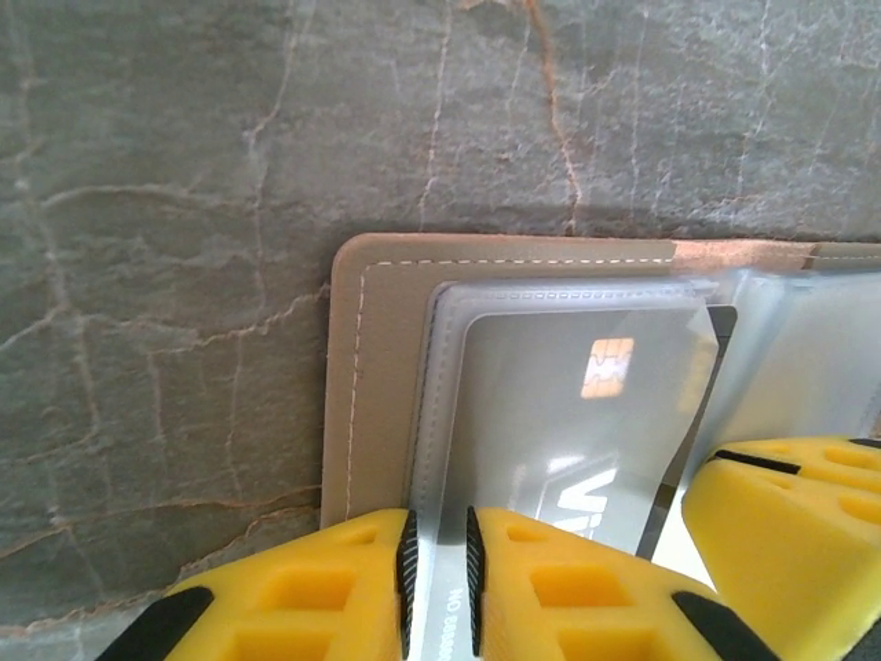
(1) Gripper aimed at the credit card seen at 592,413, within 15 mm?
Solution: no
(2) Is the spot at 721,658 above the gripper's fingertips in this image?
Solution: No.
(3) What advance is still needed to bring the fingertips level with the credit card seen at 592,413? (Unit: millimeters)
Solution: About 15 mm along the axis.
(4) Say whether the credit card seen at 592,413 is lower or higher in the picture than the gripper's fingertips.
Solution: The credit card seen at 592,413 is higher in the picture.
